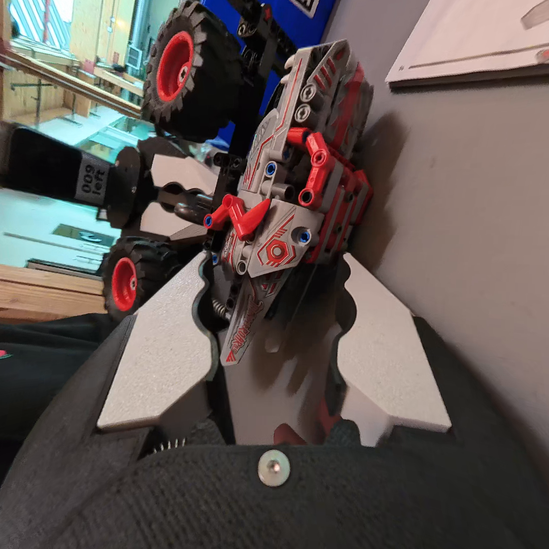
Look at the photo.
* **farther from camera (the point at 41,57 vs the truck at 283,243):** The point at 41,57.
* **distance from camera to the point at 128,347:** 7.8 centimetres.
* **farther object (the point at 30,408 | the point at 425,295):** The point at 30,408.
* **viewer distance to the point at 473,344:** 9.5 centimetres.
* **the point at 227,12 camera depth:** 21.9 centimetres.
* **direct distance the point at 244,135–the truck at 283,243:** 6.9 centimetres.
